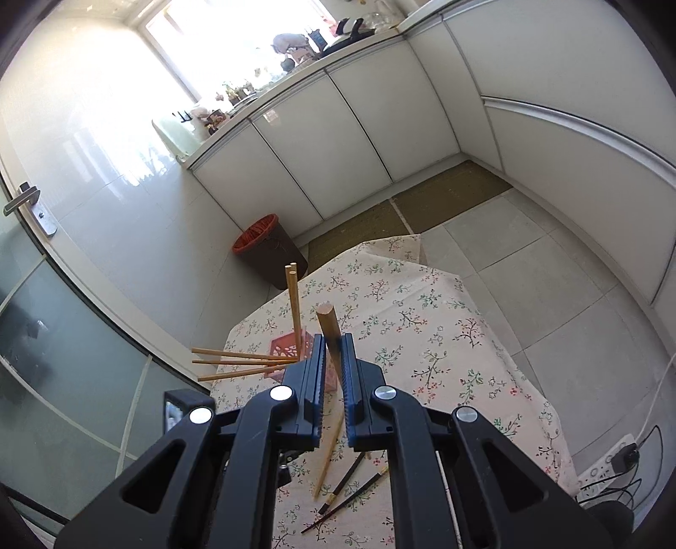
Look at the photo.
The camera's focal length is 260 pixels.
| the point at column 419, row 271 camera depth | 493mm |
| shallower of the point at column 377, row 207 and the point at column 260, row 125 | the point at column 260, row 125 |
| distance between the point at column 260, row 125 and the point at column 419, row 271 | 981mm |
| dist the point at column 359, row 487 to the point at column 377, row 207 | 1236mm |
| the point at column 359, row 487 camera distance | 270mm |
